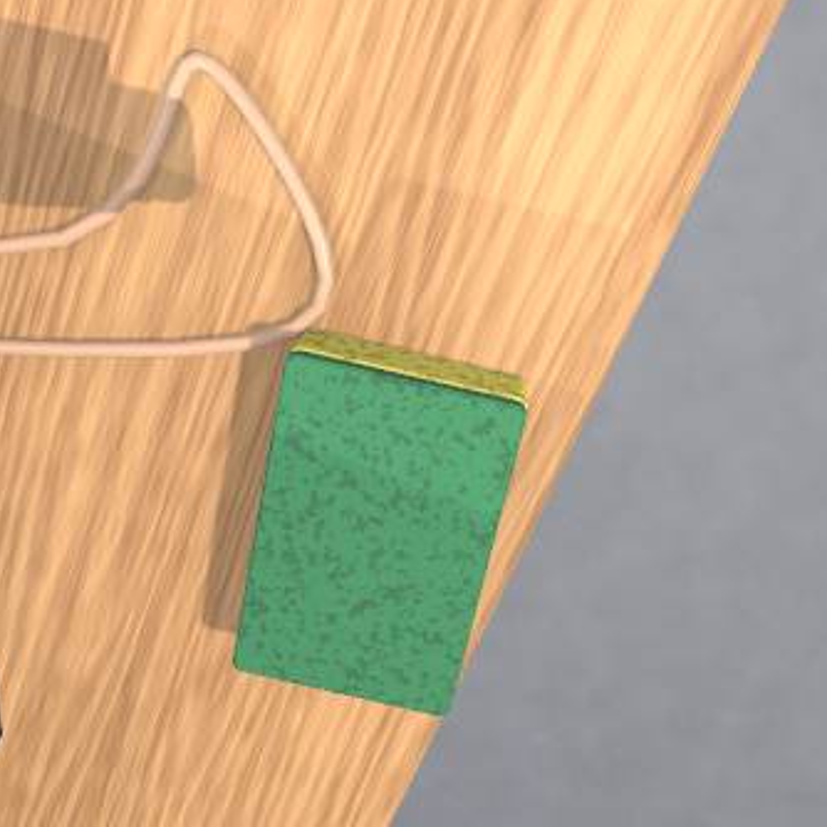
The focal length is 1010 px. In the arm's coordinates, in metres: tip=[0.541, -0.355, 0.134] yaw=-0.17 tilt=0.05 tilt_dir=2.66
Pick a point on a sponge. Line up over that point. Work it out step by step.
Sponge: at (377, 521)
Where the gripper would land: (494, 238)
Gap right in the picture ≈ -0.033 m
Gap up in the picture ≈ -0.084 m
Picture right, in the arm's axes = (cos(yaw), sin(yaw)) = (cos(-0.17), sin(-0.17)) = (0.986, -0.169)
Picture up, in the arm's axes = (-sin(yaw), cos(yaw)) = (0.169, 0.986)
Move = gap right * picture right + gap up * picture up = -0.033 * (0.986, -0.169) + (-0.084) * (0.169, 0.986) = (-0.047, -0.077) m
New position = tip + move = (0.541, -0.355) + (-0.047, -0.077) = (0.494, -0.432) m
Length of the move = sqrt((-0.047)^2 + (-0.077)^2) = 0.090 m
Lined up before the move (within 0.02 m)? 0.090 >= 0.02, so no
